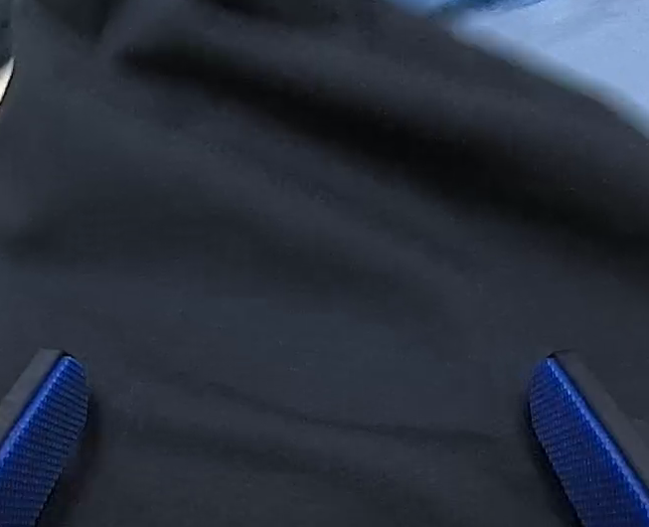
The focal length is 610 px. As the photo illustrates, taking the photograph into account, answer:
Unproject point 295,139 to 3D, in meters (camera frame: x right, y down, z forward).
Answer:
(-0.008, -0.033, 0.163)

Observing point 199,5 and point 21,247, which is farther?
point 199,5

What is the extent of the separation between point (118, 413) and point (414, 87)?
0.107 m

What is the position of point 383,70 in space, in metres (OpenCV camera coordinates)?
(0.016, -0.052, 0.159)

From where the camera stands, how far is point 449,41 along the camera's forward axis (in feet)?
0.602

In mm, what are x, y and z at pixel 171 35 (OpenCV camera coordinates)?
(-48, -70, 177)

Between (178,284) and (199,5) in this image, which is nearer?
(178,284)

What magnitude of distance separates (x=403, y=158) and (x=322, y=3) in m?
0.084

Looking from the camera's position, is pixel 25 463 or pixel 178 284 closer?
pixel 25 463

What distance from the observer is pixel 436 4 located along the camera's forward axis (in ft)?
0.741

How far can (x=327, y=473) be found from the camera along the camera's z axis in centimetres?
11.2

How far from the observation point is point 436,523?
0.104 m

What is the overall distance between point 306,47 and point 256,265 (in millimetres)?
67

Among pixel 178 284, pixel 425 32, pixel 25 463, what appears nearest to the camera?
pixel 25 463

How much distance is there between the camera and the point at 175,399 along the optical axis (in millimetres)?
124

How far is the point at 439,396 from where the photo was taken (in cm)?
12.3

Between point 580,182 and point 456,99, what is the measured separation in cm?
3.7

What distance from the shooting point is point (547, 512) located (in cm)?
10.2

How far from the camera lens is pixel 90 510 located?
10.7cm

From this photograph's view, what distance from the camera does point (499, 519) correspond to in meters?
0.102

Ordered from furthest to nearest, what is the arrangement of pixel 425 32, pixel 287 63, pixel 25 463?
pixel 425 32 > pixel 287 63 > pixel 25 463

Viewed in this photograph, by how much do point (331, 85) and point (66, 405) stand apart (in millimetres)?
104
